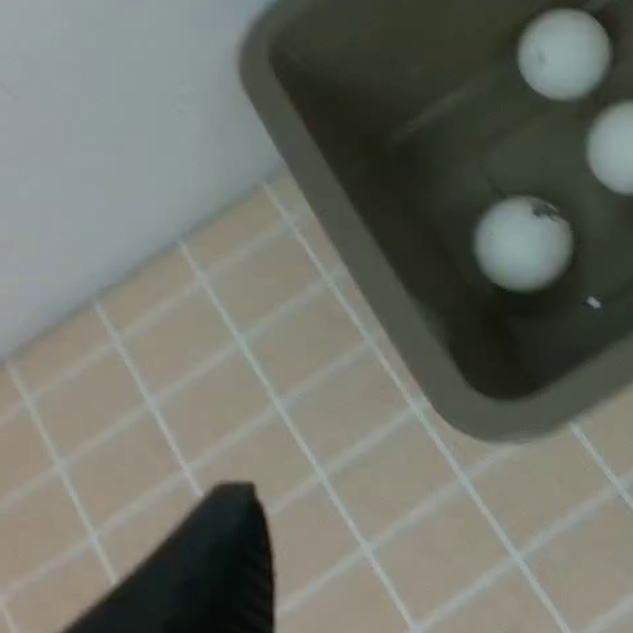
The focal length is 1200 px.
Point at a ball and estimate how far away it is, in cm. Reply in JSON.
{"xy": [565, 40], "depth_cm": 50.9}
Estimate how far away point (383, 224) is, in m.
0.469
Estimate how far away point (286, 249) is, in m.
0.550
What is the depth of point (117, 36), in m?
0.464
